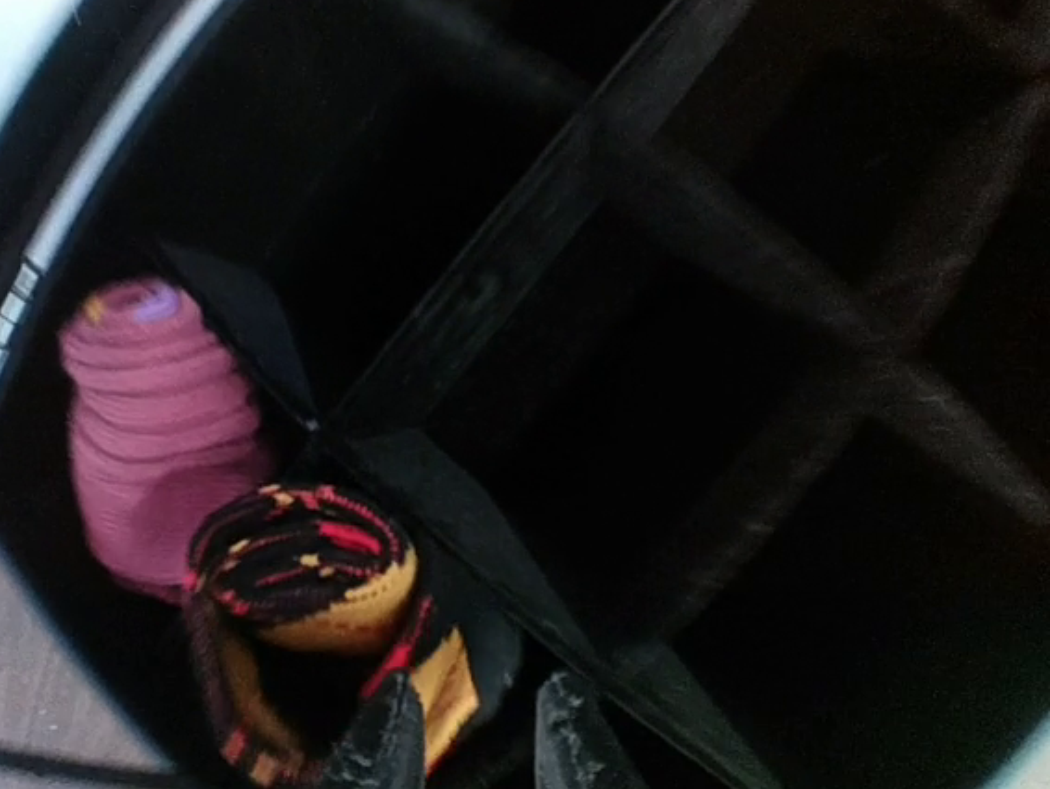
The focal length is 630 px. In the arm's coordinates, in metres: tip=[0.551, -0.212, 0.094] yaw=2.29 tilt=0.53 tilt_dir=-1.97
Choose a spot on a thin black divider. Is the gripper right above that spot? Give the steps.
Thin black divider: at (401, 466)
Spot straight below the gripper: (511, 641)
Error right in the picture ≈ -0.028 m
Error up in the picture ≈ 0.034 m
Picture right, in the arm's axes = (cos(yaw), sin(yaw)) = (cos(2.29), sin(2.29)) = (-0.659, 0.752)
Picture up, in the arm's axes = (-sin(yaw), cos(yaw)) = (-0.752, -0.659)
Move = error right × picture right + error up × picture up = -0.028 × (-0.659, 0.752) + 0.034 × (-0.752, -0.659) = (-0.007, -0.043) m
New position = tip + move = (0.551, -0.212) + (-0.007, -0.043) = (0.544, -0.255) m
Length of the move = √((-0.007)² + (-0.043)²) = 0.044 m
Lined up (within 0.02 m)? 0.044 ≥ 0.02, so no
